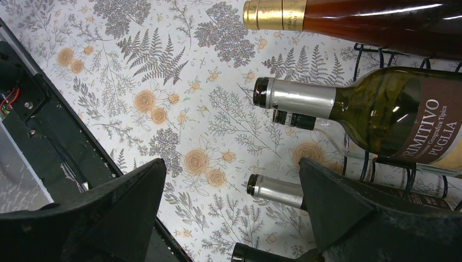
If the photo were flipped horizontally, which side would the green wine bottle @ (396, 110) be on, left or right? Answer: Left.
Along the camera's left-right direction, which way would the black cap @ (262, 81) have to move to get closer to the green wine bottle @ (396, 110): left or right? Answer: Right.
